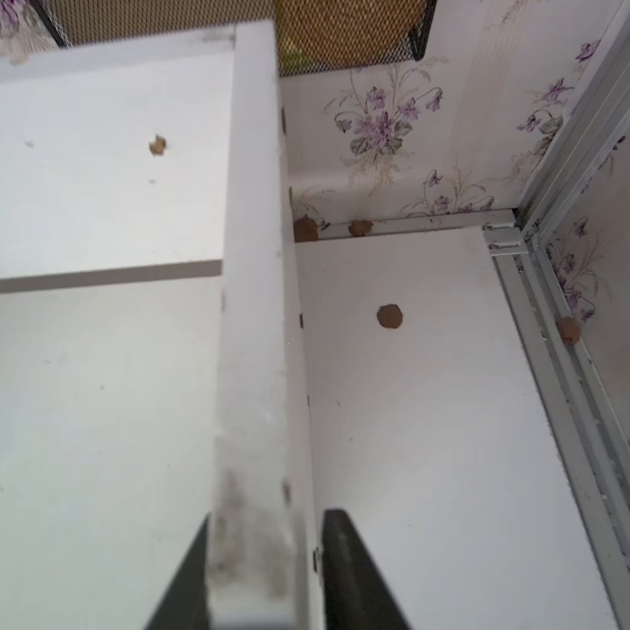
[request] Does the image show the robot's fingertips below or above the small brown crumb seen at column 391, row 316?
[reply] Below.
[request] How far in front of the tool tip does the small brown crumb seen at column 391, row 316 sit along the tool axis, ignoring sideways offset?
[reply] Approx. 34.6 cm.
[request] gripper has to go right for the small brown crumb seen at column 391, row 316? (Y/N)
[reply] Y
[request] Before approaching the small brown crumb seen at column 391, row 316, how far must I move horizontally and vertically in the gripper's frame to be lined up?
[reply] Right by 14.2 cm / down by 12.5 cm.
